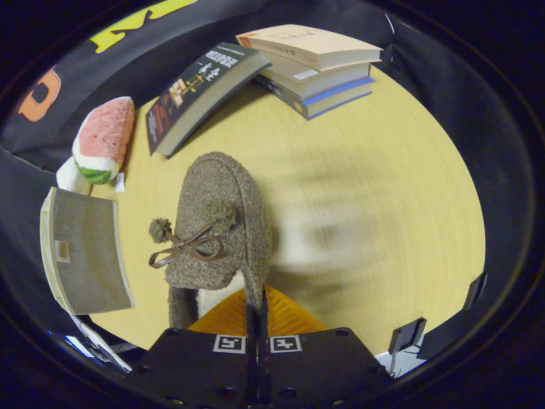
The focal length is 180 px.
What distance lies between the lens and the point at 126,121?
12.04 inches

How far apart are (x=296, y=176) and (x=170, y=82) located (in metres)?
0.600

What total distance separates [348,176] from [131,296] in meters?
0.467

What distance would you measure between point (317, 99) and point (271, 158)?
0.413 ft

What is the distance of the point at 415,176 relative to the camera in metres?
0.204

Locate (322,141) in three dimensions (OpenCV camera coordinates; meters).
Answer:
(0.073, -0.104, 0.245)

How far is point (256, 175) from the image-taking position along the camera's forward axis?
25.4cm

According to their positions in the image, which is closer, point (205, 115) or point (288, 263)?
point (288, 263)

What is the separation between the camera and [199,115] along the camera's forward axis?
0.243 meters

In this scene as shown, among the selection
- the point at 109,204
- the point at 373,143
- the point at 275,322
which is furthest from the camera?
the point at 109,204

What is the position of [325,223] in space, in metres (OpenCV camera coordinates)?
(0.065, 0.027, 0.218)

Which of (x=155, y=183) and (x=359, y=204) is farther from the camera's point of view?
(x=155, y=183)

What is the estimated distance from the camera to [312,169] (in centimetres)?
23.9

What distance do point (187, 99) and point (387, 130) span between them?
328mm

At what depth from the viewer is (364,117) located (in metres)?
0.238

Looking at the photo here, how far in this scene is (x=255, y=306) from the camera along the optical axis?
10.4 cm

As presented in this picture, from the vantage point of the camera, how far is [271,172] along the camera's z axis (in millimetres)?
250
